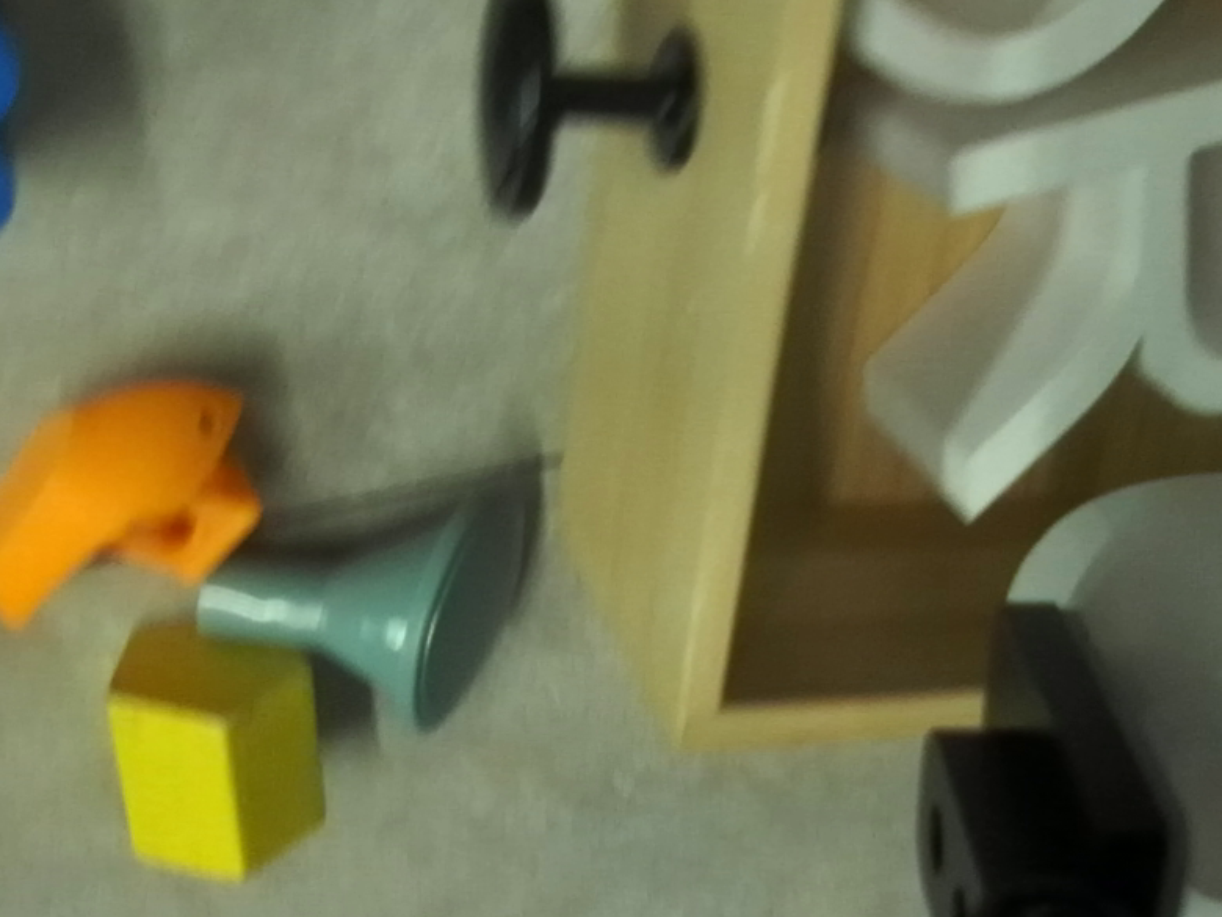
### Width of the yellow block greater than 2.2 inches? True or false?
False.

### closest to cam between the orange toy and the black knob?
The black knob.

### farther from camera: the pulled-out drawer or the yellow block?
The yellow block.

